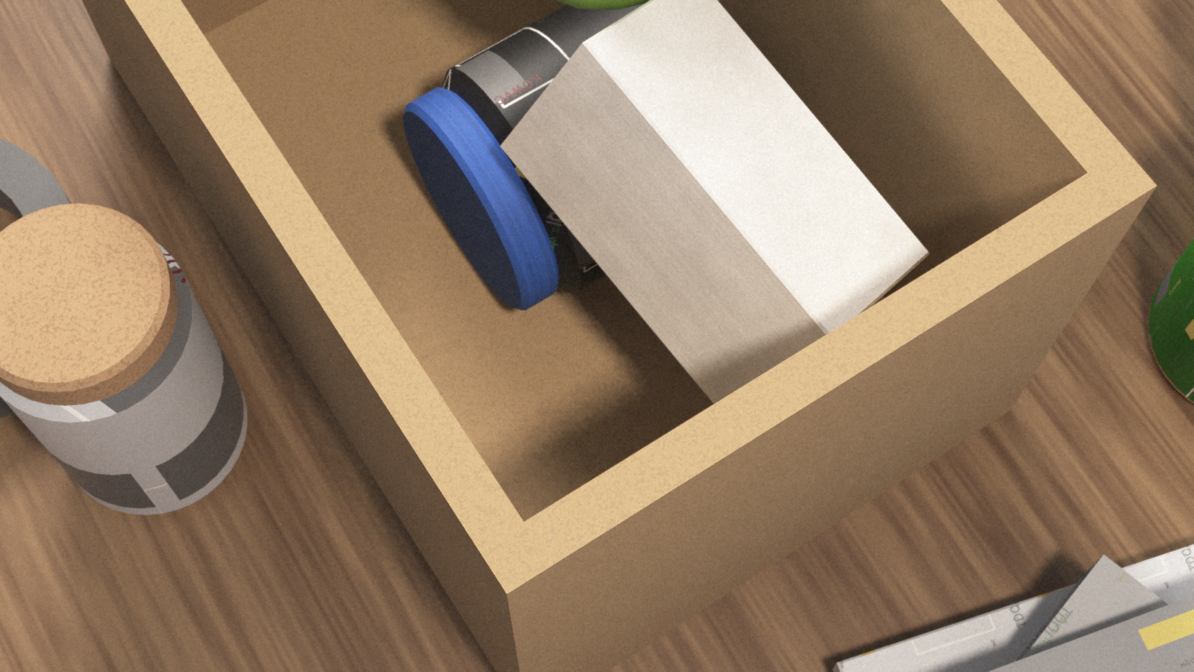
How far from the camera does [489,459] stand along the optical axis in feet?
1.977

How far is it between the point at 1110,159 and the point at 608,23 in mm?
181

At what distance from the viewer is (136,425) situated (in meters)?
0.520

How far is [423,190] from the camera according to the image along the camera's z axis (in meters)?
0.642

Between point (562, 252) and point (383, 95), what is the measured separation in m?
0.129

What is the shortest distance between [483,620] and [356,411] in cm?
7.2

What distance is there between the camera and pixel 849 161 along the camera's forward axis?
50.8cm

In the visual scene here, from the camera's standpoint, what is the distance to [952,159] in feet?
1.714

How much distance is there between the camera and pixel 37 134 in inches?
25.73

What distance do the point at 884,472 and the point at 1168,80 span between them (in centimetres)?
21.0

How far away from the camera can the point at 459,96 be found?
571 millimetres

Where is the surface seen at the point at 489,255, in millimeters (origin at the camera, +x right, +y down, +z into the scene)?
(-36, -27, 588)

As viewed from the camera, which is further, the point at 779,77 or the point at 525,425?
the point at 525,425

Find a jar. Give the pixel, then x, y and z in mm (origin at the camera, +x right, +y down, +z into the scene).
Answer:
(114,361), at (-135, 7, 491)

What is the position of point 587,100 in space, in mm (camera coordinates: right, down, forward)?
(-3, -67, 494)

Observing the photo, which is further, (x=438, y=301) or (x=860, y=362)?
(x=438, y=301)

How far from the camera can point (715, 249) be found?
49.1 centimetres

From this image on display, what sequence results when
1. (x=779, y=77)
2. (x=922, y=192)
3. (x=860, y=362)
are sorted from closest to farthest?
1. (x=860, y=362)
2. (x=779, y=77)
3. (x=922, y=192)
